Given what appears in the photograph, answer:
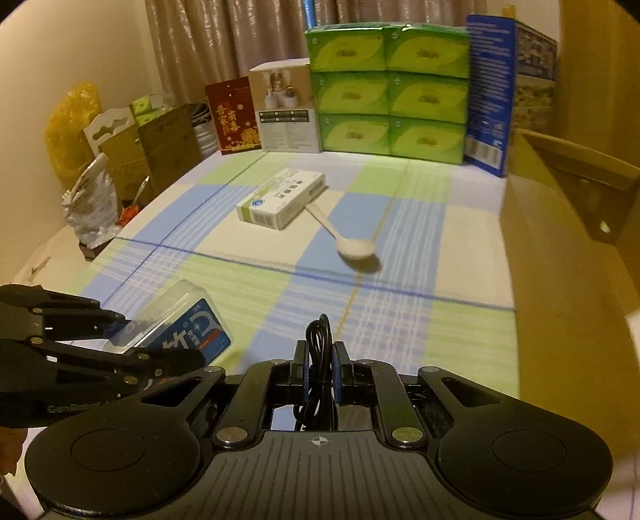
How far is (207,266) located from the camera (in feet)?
1.091

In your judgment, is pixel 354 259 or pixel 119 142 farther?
pixel 119 142

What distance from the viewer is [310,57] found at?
0.400m

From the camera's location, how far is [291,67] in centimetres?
42.3

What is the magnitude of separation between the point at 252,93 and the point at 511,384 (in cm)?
59.1

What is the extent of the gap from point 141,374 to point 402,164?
1.560 feet

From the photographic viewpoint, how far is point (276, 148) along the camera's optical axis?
0.556 metres

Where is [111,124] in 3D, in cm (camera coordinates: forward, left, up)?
(104.3, 99.3, 73.0)

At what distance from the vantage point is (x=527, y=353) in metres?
0.183

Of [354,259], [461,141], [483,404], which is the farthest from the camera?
[461,141]

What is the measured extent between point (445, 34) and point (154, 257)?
0.524m

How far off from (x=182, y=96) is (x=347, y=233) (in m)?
1.785

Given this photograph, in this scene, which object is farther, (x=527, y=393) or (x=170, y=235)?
(x=170, y=235)

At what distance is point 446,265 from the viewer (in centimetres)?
29.0

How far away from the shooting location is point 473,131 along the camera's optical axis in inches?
16.27

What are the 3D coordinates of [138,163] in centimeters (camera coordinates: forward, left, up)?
(94.3, 68.9, 43.3)

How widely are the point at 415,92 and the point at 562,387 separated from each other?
447 millimetres

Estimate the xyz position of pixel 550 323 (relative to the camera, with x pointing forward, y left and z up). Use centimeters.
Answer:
(15.0, -15.1, -3.0)

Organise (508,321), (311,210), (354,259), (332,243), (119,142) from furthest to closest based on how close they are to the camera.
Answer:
(119,142)
(311,210)
(332,243)
(354,259)
(508,321)

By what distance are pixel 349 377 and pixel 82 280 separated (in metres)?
0.443

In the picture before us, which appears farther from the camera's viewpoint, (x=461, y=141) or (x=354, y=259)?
(x=461, y=141)

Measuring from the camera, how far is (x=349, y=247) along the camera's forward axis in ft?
1.000

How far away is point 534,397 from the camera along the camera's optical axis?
149 millimetres
